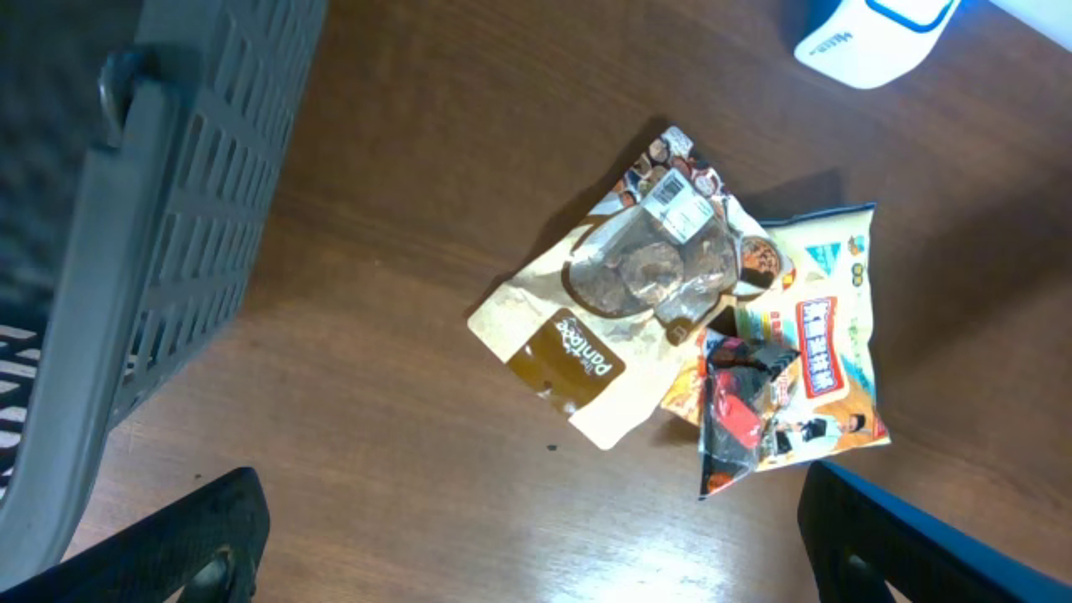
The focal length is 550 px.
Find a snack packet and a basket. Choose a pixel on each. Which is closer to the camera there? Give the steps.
Snack packet: pixel (587, 324), depth ≈ 41.7 cm
Basket: pixel (131, 211), depth ≈ 14.0 cm
Compare the depths: 14.0 < 41.7
Closer to the camera: basket
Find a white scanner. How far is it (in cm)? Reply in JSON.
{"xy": [873, 39], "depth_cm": 41.9}
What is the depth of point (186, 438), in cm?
39.4
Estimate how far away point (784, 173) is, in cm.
47.6
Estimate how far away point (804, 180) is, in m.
0.48
